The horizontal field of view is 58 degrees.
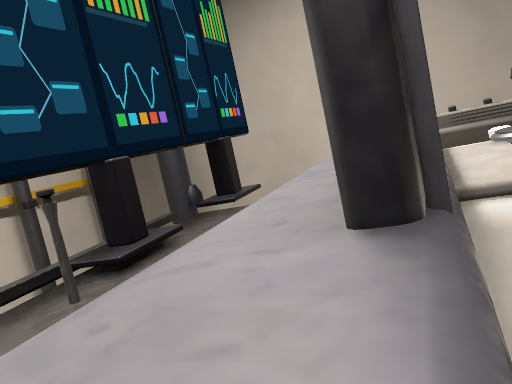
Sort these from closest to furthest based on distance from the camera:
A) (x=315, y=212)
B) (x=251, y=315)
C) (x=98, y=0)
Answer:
(x=251, y=315)
(x=315, y=212)
(x=98, y=0)

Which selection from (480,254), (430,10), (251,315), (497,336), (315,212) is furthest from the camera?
(430,10)

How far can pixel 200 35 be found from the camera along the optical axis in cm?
212.6

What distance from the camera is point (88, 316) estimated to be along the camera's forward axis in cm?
18.7

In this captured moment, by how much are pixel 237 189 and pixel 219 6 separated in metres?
0.98

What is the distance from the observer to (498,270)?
15.57 inches

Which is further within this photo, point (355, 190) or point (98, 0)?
point (98, 0)

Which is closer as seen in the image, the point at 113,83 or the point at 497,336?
the point at 497,336

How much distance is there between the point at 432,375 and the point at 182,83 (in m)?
1.89

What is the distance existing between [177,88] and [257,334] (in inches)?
71.02

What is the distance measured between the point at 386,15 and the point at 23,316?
111.9cm

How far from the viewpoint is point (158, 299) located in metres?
0.19

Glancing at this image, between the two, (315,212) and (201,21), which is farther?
(201,21)

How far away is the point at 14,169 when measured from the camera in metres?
1.08

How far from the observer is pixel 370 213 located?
8.92 inches

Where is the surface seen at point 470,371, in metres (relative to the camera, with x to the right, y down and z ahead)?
(0.046, 0.039, 0.100)

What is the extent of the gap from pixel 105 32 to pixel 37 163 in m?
0.56

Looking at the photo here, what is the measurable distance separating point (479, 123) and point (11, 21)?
1.29 meters

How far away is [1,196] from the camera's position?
291.5 centimetres

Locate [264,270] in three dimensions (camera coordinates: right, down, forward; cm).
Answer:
(0.4, 3.4, 19.7)

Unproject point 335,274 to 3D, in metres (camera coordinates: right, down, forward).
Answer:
(0.030, 0.031, 0.173)

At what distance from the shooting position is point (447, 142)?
136.7 cm

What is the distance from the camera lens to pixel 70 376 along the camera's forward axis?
13.5 centimetres
